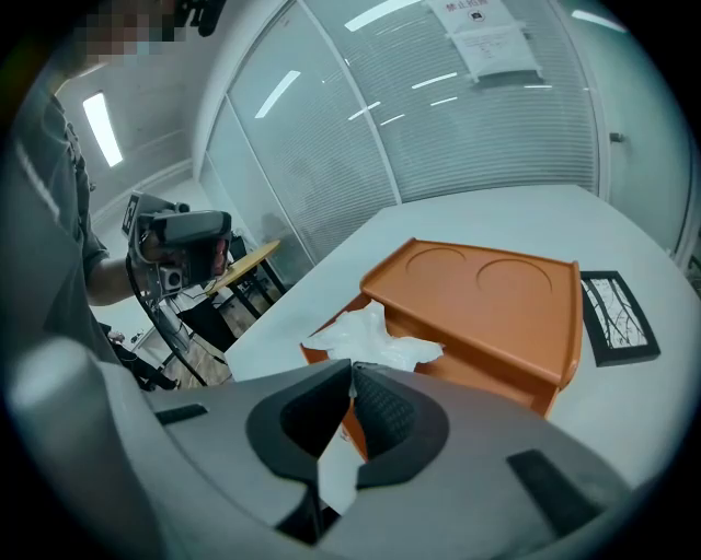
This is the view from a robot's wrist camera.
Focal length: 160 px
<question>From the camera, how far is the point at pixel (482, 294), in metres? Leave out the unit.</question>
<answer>0.145</answer>
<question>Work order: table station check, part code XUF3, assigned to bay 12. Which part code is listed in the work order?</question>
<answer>The part code listed is XUF3.</answer>
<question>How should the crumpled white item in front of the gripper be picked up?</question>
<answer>Pinch a raised fold gently</answer>
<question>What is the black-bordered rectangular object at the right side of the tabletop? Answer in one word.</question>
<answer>Frame</answer>
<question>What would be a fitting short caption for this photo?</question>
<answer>Gripper facing items on an office table</answer>
